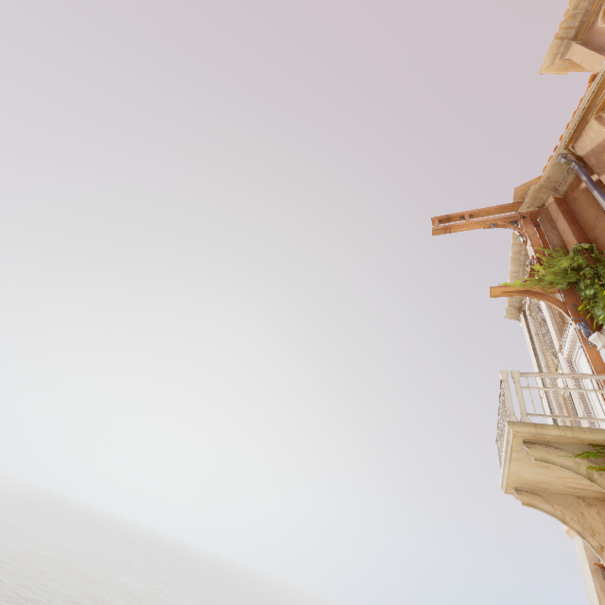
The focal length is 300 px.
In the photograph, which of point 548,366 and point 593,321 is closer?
point 593,321

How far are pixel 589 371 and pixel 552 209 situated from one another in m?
4.71

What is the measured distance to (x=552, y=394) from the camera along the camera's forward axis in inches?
393

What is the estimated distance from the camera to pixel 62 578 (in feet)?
169

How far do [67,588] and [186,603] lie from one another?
33907mm

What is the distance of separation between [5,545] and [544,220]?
94982 millimetres

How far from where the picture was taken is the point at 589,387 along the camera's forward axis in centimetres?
736

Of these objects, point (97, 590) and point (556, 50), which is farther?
point (97, 590)

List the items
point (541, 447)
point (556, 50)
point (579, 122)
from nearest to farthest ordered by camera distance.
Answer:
point (541, 447)
point (579, 122)
point (556, 50)

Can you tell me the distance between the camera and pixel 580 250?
7285 millimetres

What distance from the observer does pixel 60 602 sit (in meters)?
39.9

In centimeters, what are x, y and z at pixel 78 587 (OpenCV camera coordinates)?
(-3672, 4681, 4969)

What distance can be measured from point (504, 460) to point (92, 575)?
89.1 meters

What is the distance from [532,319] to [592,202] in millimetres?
5695

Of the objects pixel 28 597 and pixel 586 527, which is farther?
pixel 28 597

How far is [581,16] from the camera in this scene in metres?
9.16

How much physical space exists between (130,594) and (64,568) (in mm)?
13724

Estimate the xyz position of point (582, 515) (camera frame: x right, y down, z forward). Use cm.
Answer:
(584, 444, 630)

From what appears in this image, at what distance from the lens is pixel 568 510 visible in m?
6.41

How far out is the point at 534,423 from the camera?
533 centimetres

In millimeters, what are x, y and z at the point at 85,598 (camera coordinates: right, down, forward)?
(-32498, 44392, 45312)

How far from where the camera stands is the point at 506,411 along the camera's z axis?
6.29m

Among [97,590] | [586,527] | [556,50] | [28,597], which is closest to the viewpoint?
[586,527]
